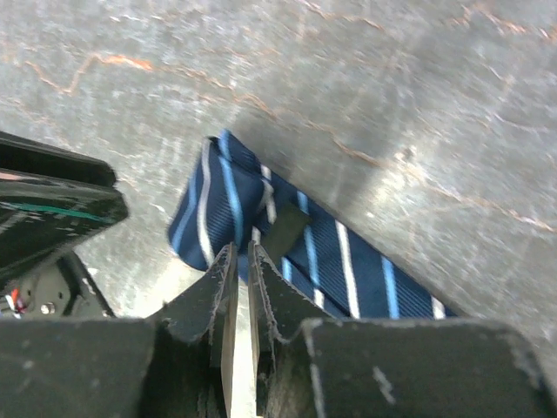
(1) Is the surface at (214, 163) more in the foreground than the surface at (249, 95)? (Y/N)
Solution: Y
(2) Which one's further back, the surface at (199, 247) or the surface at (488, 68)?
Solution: surface at (199, 247)
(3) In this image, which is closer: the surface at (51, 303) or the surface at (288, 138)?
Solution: surface at (288, 138)
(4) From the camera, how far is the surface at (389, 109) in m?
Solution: 0.171
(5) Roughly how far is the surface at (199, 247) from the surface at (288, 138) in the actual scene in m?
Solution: 0.072
